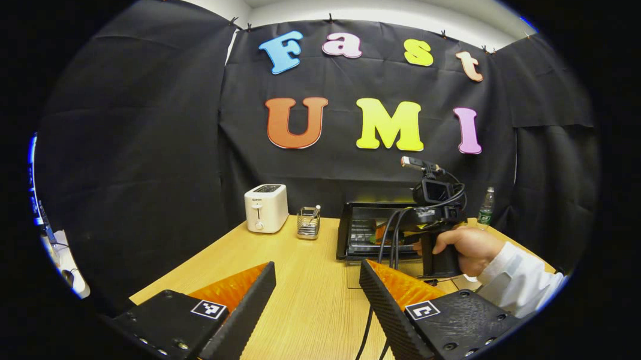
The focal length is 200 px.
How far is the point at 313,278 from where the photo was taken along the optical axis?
387mm

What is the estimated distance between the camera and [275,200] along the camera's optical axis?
60.6cm

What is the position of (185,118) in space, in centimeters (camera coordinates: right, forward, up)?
(-57.5, 62.8, 30.0)

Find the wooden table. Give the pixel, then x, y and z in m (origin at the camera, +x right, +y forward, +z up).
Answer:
(300, 297), at (-0.040, 0.316, -0.268)

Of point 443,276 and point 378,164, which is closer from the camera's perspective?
point 443,276

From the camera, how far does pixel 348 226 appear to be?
44.1cm

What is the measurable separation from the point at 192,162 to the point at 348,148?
71.2 centimetres

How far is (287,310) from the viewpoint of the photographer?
10.69 inches

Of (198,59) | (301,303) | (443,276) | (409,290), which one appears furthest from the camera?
(198,59)

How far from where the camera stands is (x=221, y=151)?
0.843 meters

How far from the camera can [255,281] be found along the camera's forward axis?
0.107m

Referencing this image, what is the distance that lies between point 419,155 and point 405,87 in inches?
16.41

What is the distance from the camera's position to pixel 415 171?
33.12 inches

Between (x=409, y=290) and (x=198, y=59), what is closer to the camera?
(x=409, y=290)

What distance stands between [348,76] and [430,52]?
1.954 feet

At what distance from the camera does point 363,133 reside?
854mm

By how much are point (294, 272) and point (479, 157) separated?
106.6 centimetres

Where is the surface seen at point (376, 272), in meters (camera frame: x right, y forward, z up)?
(0.041, 0.121, -0.077)
